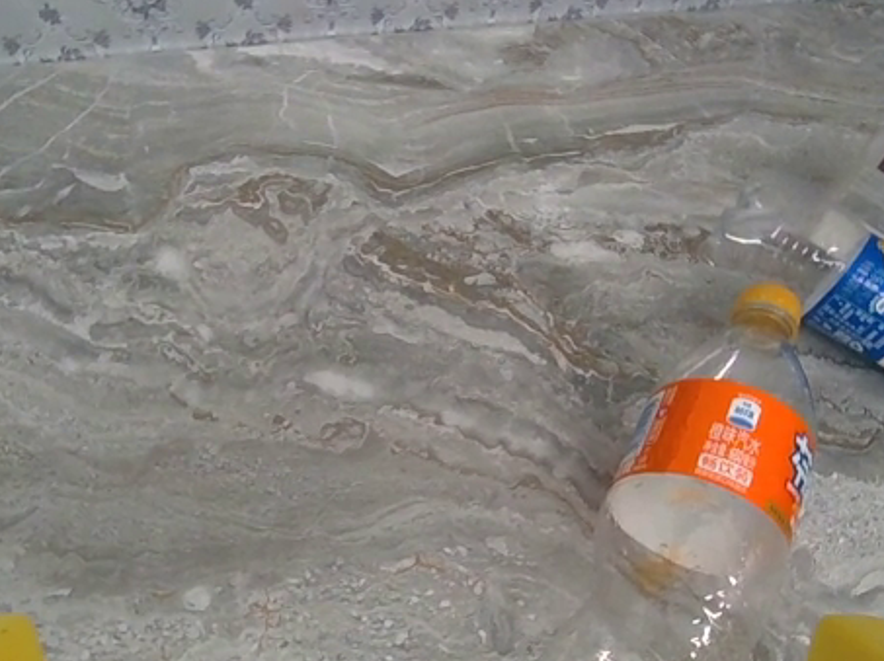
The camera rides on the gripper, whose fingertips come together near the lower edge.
Q1. What advance is still needed to bring the fingertips level with the orange-label bottle at 711,488, in meters?
A1. 0.162 meters in the pointing direction.

Q2. Is the orange-label bottle at 711,488 on the left or right of the gripper as seen in the photo?
A2. For the orange-label bottle at 711,488, it's right.

